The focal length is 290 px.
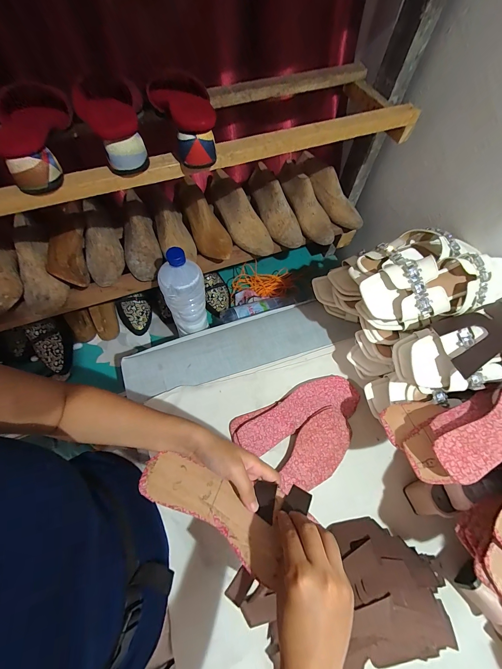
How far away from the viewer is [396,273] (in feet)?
1.473

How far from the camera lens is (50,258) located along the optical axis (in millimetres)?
534

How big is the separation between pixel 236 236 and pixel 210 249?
2.98 inches

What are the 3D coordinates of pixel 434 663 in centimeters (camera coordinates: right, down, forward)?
(25.5, 45.8, 39.7)

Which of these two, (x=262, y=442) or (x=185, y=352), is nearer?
(x=262, y=442)

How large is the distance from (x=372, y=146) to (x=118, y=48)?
1.746 ft

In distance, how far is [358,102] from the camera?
586mm

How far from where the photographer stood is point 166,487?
0.348 m

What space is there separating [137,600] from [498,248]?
0.751m

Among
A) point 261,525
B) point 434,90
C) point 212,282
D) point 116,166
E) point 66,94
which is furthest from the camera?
point 212,282

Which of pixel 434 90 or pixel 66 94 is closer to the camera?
pixel 66 94

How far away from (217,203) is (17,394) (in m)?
0.578

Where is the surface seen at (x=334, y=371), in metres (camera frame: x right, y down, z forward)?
(0.172, 0.076, 0.588)

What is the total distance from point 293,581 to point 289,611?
2.1 centimetres

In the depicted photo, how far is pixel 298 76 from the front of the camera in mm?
545

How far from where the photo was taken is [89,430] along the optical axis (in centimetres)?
35.6

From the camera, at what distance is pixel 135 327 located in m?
0.735

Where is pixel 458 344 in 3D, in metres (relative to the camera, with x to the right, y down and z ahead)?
(0.303, 0.015, 0.417)

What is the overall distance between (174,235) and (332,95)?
462mm

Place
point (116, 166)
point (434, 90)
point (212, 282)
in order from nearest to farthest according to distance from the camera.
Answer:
point (116, 166), point (434, 90), point (212, 282)

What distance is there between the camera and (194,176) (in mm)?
712

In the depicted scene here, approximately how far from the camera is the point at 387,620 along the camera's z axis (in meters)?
0.372

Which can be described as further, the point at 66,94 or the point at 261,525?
the point at 66,94
